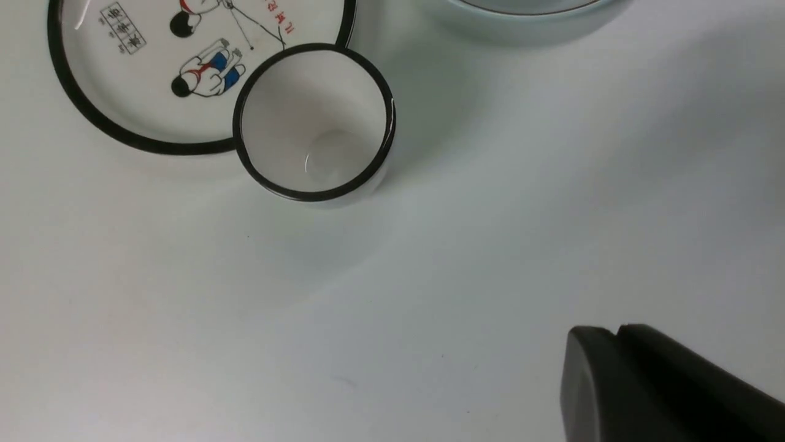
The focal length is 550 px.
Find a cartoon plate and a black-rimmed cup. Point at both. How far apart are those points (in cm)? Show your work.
Cartoon plate: at (154, 57), depth ≈ 34.8 cm
Black-rimmed cup: at (314, 109), depth ≈ 30.4 cm
Gap in the image plane ≈ 11.4 cm
Depth gap = 34.8 - 30.4 = 4.4 cm
Distance = √(gap in the image plane² + depth gap²) = √(11.4² + 4.4²) = 12.2 cm
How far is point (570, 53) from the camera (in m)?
0.34
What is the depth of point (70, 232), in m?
0.34
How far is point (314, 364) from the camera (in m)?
0.32
